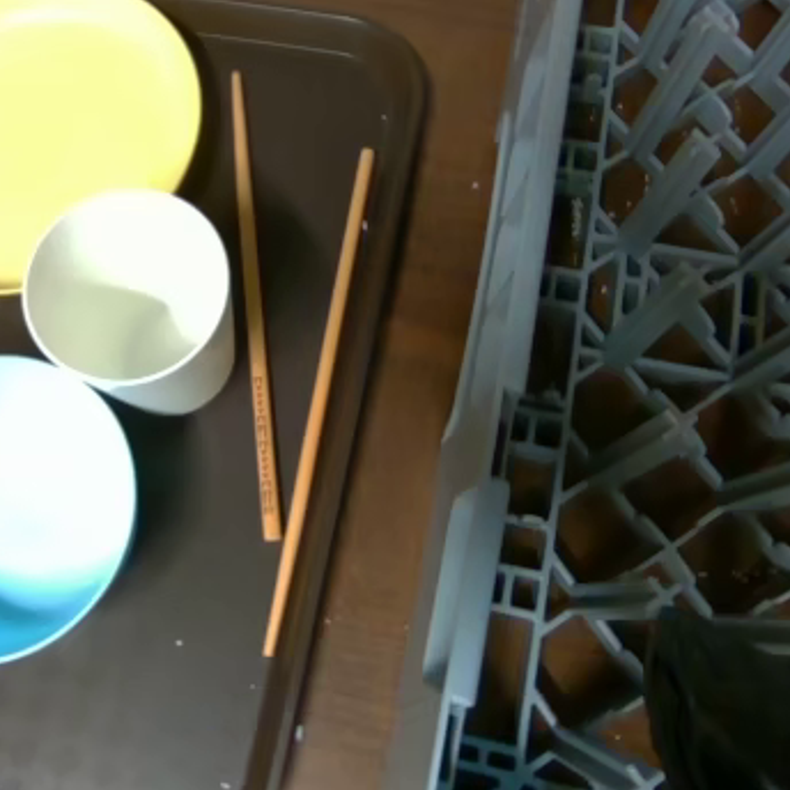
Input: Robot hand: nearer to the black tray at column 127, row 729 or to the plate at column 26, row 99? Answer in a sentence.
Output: The fingertips lie closer to one of the black tray and the plate at column 26, row 99: the black tray.
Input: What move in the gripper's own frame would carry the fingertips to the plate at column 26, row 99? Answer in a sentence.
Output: The TCP reaches the plate at column 26, row 99 after a tool-frame translation of 139 millimetres left, 56 millimetres up and 349 millimetres forward.
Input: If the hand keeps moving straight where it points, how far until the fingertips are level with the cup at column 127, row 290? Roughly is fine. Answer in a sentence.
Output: The axial distance from the jaws to the cup at column 127, row 290 is 250 millimetres.
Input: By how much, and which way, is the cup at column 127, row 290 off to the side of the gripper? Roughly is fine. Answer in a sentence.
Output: The lateral offset of the cup at column 127, row 290 from the gripper fingertips is 72 millimetres left.
